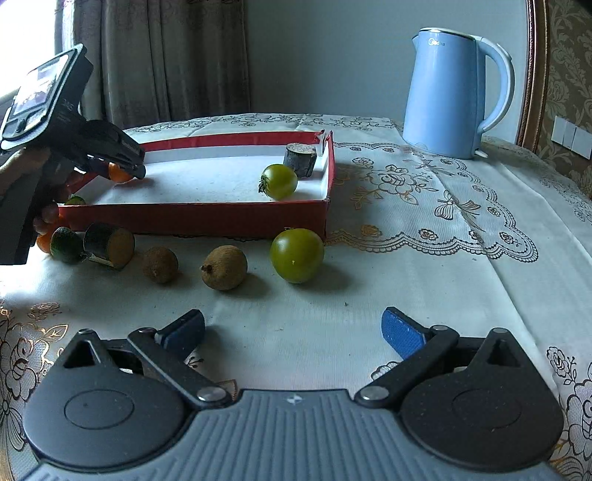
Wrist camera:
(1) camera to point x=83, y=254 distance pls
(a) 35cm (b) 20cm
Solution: b
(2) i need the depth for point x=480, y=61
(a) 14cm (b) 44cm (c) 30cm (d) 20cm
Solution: c
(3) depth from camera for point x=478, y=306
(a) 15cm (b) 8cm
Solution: a
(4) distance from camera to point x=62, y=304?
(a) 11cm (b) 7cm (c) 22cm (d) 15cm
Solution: d
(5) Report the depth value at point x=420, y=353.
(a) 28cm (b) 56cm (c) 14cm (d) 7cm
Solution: d
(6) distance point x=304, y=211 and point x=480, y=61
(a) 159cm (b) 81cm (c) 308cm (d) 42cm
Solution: d
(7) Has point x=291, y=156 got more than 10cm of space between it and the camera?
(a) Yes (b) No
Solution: a
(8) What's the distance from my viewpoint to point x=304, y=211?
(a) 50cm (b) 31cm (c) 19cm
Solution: c
